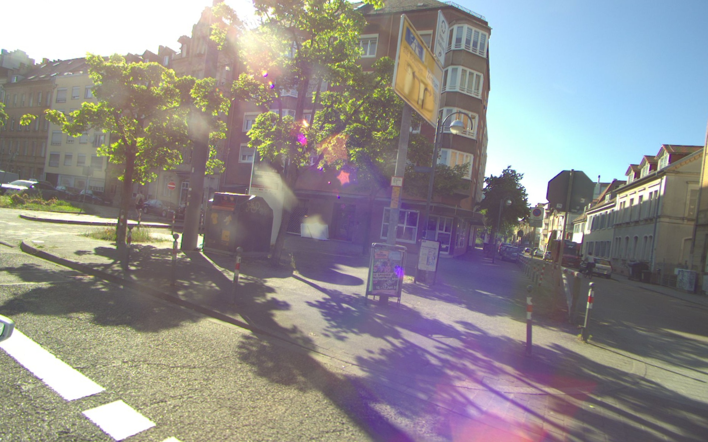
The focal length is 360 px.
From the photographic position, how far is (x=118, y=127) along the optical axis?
10.7m

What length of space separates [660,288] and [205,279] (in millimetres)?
29646

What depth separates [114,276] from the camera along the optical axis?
6953 mm

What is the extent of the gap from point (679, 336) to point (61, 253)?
14337 mm

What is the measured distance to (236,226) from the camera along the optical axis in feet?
33.3

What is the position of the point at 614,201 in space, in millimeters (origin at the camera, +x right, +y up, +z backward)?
(27657, 3057, -38796)

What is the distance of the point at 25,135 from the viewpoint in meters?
51.6

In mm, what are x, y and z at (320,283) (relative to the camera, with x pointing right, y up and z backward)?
(-831, -1201, -8631)

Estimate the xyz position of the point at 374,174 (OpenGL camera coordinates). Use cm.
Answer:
(66, 191, -1290)

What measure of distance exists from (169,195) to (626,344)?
132 feet

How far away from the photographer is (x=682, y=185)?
88.5 ft

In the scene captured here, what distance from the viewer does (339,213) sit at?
28.5 m

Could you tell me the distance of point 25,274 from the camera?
6505 millimetres

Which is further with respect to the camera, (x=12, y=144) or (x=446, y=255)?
(x=12, y=144)

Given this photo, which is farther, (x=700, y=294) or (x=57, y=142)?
(x=57, y=142)

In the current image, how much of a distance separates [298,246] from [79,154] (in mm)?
42859

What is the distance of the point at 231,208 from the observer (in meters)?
10.6

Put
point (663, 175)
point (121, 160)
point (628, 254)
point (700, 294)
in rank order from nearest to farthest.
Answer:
point (121, 160) < point (700, 294) < point (663, 175) < point (628, 254)

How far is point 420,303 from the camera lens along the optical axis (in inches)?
317

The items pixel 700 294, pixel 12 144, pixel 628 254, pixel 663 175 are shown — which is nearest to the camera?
pixel 700 294

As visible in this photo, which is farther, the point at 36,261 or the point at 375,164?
the point at 375,164

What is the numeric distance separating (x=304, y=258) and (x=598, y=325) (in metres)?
8.75

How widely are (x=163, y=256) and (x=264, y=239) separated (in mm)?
2838
